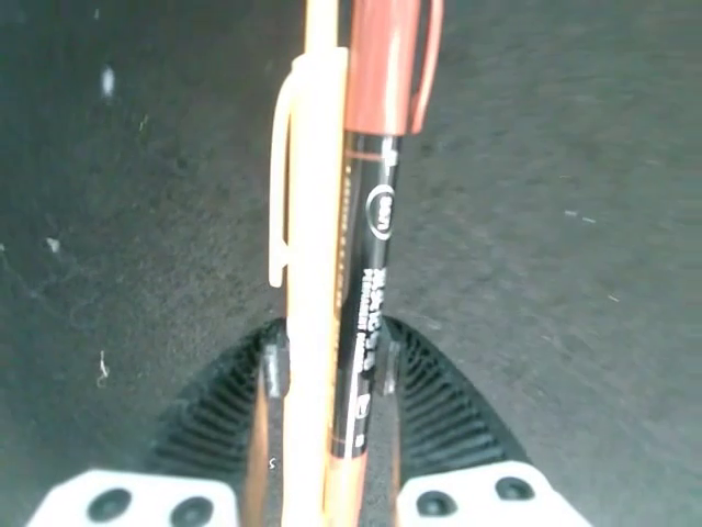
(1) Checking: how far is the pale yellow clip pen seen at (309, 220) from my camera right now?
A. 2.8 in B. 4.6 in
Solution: B. 4.6 in
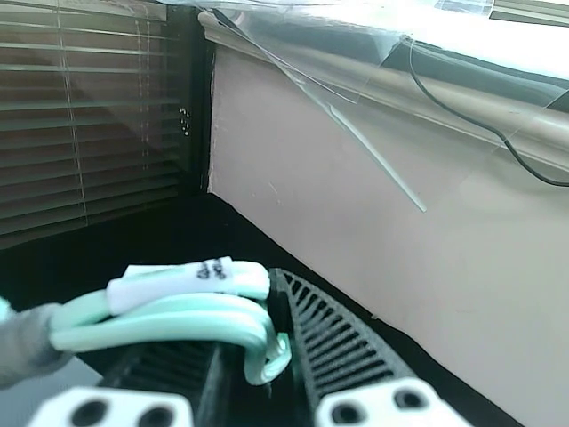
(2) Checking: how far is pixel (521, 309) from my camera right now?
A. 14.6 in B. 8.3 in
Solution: A. 14.6 in
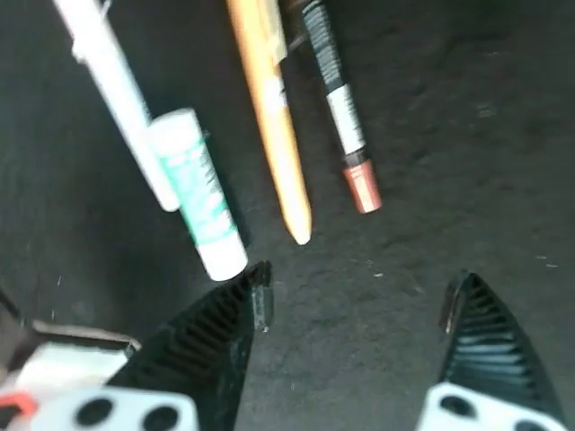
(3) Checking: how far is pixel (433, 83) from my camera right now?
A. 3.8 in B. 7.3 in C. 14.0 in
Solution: B. 7.3 in
